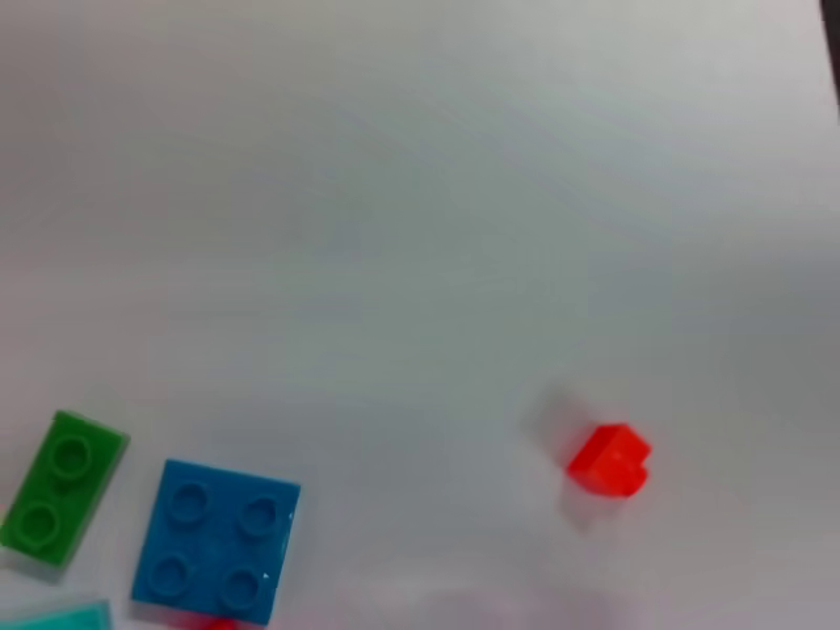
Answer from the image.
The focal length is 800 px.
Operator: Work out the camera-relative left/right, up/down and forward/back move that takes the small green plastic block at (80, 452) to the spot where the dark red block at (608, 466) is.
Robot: Right by 0.121 meters, down by 0.006 meters and forward by 0.014 meters.
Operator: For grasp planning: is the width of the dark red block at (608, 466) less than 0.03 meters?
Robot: Yes.
